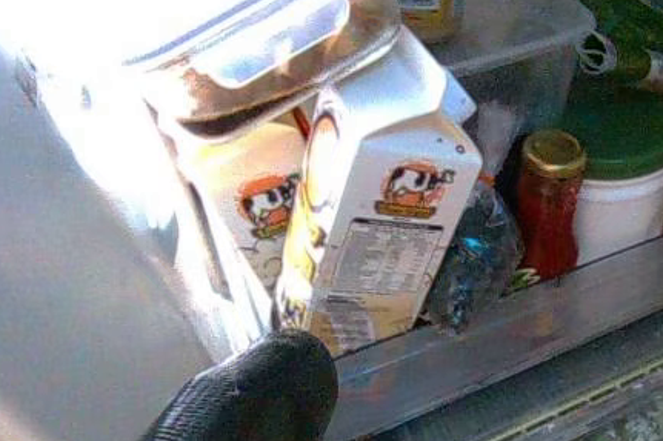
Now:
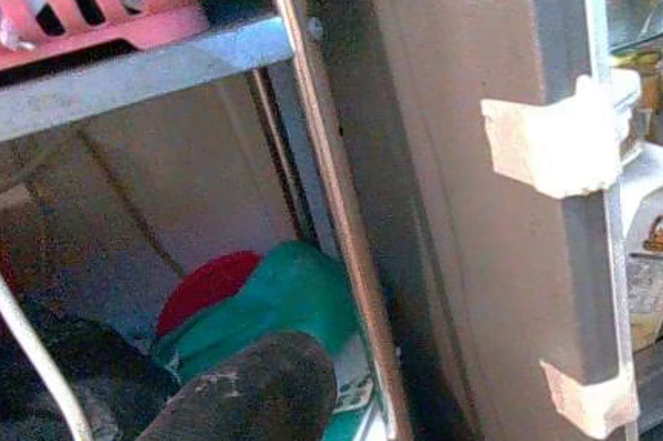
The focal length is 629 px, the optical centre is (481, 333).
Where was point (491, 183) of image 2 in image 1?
out of view
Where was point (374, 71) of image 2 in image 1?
out of view
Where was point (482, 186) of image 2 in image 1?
out of view
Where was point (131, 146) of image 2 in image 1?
out of view
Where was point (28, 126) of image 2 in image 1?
out of view
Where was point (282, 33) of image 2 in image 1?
out of view
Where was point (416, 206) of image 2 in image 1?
out of view
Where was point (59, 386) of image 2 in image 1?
out of view
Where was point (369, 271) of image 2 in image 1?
out of view
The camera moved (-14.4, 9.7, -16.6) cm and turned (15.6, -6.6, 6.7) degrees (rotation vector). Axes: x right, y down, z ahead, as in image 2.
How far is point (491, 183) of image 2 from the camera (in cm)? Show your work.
Same point in image 1: out of view, so can't triangulate
Depth ≈ 31.5 cm
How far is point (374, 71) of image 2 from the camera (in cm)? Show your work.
Same point in image 1: out of view, so can't triangulate
Depth ≈ 40.4 cm
